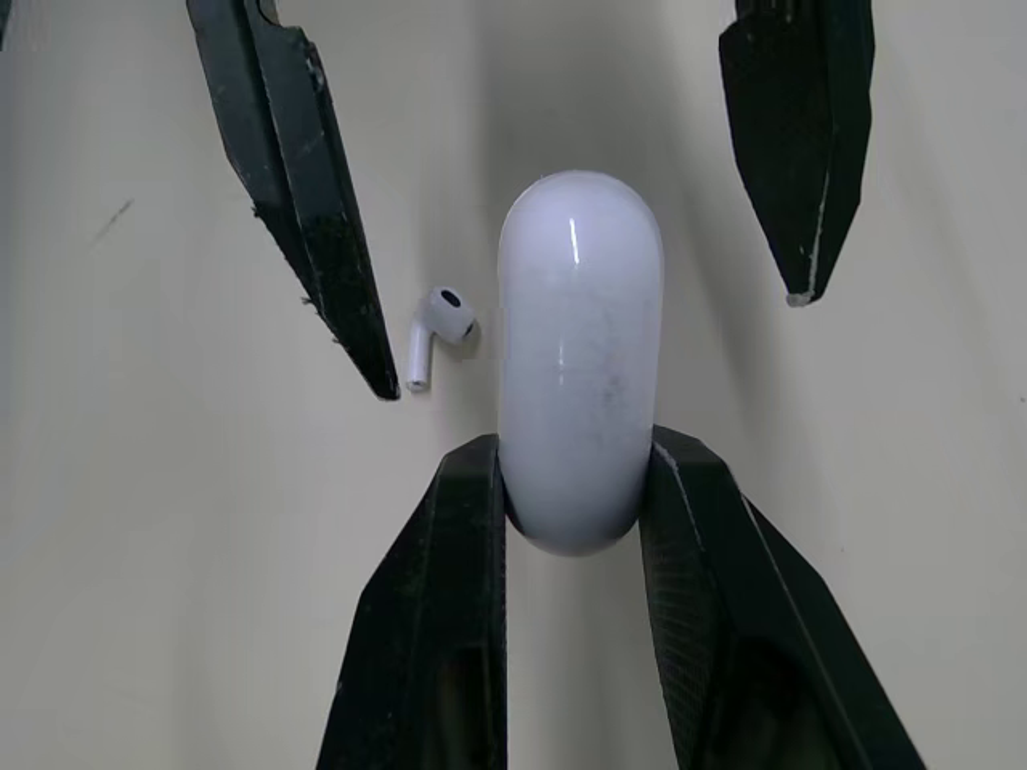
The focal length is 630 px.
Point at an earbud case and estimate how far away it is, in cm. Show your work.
Pixel: (576, 353)
Edges: (573, 554), (583, 172)
Size in pixels = sqrt((583 - 573)^2 + (554 - 172)^2) = 382 px
True size: about 5.0 cm
Depth = focal length * true size / size in pixels = 630 * 5.0 / 382 = 8.2 cm
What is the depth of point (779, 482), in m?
0.173
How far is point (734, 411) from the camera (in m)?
0.178
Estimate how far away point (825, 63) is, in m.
0.093
